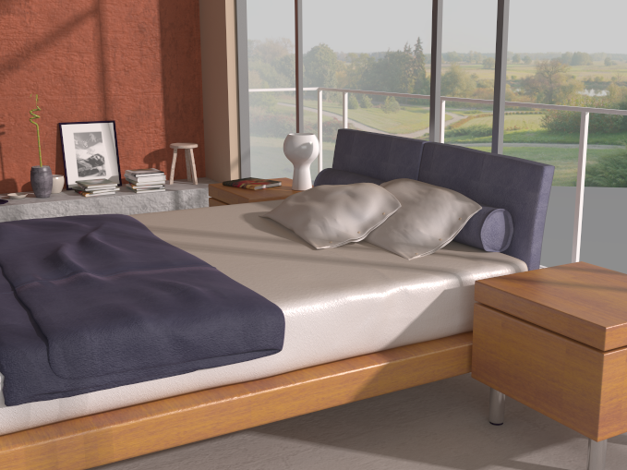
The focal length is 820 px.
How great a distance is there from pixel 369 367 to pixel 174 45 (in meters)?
4.97

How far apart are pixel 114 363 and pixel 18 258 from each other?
40.6 inches

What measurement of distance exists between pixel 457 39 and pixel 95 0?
56.7ft

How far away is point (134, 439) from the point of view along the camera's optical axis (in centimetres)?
252

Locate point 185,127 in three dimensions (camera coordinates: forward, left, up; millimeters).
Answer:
(7371, 1144, 956)

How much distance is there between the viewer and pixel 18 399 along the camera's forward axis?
2345mm

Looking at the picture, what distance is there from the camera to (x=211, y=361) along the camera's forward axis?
263 centimetres

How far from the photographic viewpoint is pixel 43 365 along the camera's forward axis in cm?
238

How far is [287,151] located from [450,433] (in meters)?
2.36

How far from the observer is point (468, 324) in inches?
125

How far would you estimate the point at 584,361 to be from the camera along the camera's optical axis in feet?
8.48

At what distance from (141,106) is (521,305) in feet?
16.5

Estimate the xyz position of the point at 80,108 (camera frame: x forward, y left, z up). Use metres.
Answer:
(6.90, 1.93, 1.05)

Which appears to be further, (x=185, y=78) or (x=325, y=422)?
(x=185, y=78)

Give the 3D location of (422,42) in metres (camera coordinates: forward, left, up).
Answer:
(22.88, -3.06, 5.41)

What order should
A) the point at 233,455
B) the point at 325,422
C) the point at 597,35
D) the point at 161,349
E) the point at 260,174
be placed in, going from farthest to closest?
the point at 260,174
the point at 597,35
the point at 325,422
the point at 233,455
the point at 161,349

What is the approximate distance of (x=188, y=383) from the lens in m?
2.64

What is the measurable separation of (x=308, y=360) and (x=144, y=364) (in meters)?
0.60

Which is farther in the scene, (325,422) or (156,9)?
(156,9)

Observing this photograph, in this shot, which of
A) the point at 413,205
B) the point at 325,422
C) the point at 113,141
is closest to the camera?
the point at 325,422

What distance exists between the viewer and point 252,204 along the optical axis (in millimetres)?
4554

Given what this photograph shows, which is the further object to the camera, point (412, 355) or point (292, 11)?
point (292, 11)

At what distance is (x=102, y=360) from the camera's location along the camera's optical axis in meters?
2.45
